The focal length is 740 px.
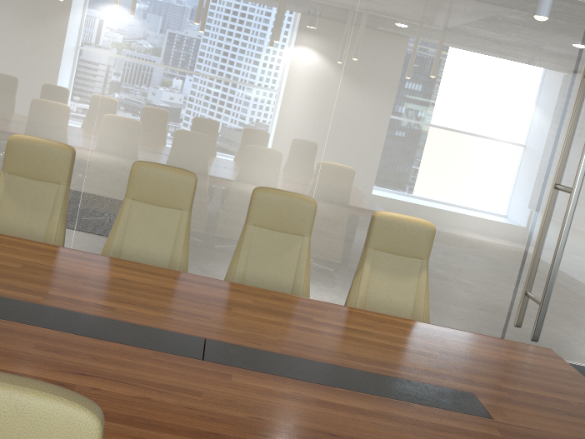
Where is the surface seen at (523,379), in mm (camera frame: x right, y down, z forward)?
(1136, 786, 3762)

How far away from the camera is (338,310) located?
420cm

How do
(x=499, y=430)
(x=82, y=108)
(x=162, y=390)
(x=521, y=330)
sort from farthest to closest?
(x=521, y=330)
(x=82, y=108)
(x=499, y=430)
(x=162, y=390)

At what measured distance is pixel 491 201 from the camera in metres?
6.69

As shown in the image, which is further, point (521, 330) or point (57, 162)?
point (521, 330)

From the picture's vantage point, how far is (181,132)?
6.37m

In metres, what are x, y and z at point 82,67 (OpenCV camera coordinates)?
(-1.80, -1.31, 6.20)

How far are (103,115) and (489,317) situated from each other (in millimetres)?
3905

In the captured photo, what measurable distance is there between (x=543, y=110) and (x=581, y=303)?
1815 millimetres

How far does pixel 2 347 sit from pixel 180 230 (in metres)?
2.11

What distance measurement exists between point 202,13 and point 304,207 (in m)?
2.36

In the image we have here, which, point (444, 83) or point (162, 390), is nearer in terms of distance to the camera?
point (162, 390)

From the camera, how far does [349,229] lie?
6636mm

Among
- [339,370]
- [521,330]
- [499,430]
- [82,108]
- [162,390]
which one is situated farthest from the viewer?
[521,330]

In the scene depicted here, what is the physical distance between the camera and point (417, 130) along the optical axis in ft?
21.4

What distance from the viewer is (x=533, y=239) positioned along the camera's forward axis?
22.4ft

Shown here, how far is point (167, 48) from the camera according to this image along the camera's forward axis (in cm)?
623

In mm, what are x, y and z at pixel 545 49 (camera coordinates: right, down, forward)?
(2187, -1475, 6484)

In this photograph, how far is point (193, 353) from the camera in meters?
3.03

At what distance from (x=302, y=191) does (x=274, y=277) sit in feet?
6.28

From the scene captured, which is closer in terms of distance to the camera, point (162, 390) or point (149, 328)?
point (162, 390)

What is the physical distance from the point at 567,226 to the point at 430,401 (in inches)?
155

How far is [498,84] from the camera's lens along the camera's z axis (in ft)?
21.4
